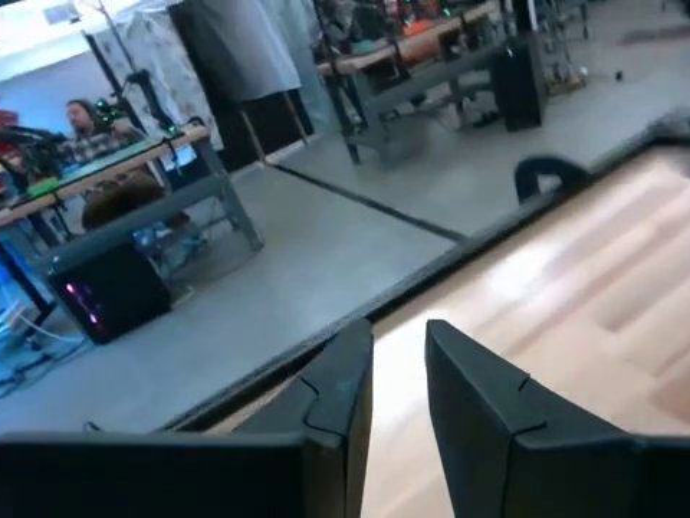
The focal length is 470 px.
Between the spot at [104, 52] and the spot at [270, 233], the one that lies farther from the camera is the spot at [104, 52].
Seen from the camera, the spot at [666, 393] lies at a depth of 30 cm.
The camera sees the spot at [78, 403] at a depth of 232 cm.
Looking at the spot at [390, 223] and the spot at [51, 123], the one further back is the spot at [51, 123].
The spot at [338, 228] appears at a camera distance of 309 cm.
